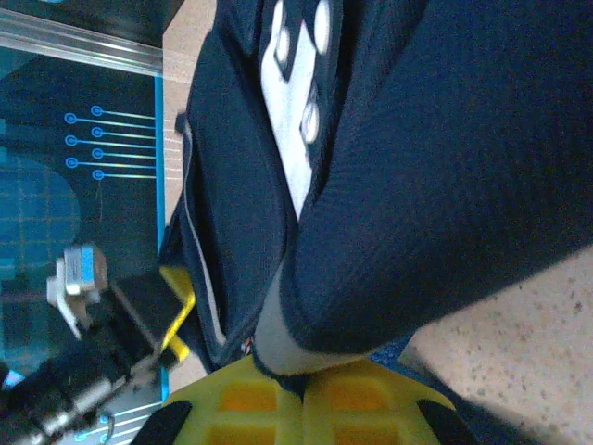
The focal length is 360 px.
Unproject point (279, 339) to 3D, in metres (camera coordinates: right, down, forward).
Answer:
(-0.003, 0.019, 0.060)

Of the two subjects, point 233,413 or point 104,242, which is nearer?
point 233,413

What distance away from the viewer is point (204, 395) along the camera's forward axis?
65 millimetres

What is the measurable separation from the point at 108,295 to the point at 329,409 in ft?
0.829

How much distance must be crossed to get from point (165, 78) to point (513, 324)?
61.1cm

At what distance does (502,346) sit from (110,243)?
63.3 cm

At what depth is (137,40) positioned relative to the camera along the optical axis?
61.5cm

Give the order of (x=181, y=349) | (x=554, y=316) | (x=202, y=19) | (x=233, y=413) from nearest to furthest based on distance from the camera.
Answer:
(x=233, y=413) → (x=554, y=316) → (x=181, y=349) → (x=202, y=19)

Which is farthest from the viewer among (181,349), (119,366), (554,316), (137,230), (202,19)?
(137,230)

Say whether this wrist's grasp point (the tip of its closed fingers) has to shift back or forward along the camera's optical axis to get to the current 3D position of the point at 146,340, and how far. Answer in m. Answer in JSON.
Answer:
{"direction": "forward", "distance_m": 0.162}

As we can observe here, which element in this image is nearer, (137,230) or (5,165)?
(5,165)

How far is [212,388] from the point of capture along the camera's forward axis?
0.067 m

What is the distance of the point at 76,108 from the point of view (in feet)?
1.957

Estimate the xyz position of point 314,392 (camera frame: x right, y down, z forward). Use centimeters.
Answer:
(0.3, 3.0, 6.6)

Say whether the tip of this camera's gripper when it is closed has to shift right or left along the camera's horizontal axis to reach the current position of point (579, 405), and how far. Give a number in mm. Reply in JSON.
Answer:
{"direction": "right", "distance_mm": 104}

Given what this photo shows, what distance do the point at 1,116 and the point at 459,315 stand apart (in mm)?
676

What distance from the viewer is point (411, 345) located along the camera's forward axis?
0.198 meters

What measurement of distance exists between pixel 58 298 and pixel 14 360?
0.391 metres

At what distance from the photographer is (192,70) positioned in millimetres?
478

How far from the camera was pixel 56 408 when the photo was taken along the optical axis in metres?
0.257

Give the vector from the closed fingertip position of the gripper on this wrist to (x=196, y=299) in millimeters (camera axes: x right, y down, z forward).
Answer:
(-74, 18, 168)

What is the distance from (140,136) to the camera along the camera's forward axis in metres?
0.655

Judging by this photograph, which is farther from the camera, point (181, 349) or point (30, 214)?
point (30, 214)

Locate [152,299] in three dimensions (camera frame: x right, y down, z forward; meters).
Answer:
(-0.107, 0.054, 0.265)

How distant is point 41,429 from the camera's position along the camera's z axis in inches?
9.91

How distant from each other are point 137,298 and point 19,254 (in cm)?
43.5

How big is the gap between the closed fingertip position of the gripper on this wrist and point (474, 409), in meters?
0.122
